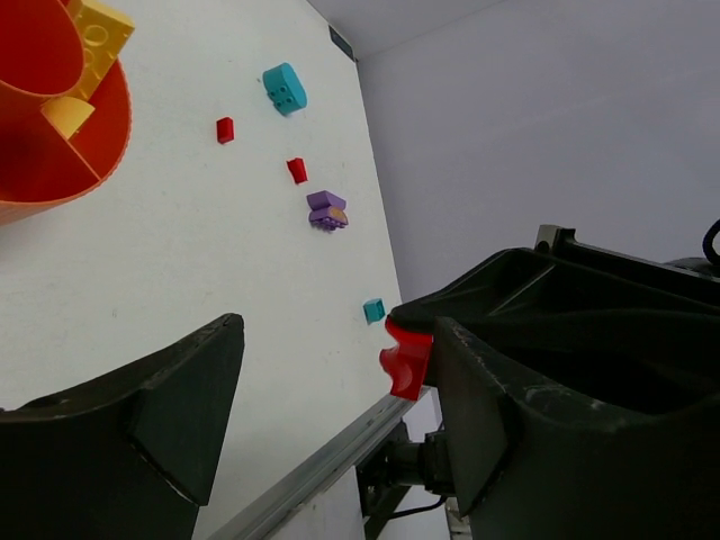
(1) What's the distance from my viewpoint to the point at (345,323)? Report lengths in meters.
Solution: ~0.675 m
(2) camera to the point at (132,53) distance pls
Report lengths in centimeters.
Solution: ~39.5 cm
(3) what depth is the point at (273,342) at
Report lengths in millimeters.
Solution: ~506 mm
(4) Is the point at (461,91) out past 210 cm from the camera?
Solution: No
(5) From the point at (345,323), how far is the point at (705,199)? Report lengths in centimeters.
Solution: ~65.0 cm
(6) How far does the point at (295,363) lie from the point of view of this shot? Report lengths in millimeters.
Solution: ~536 mm
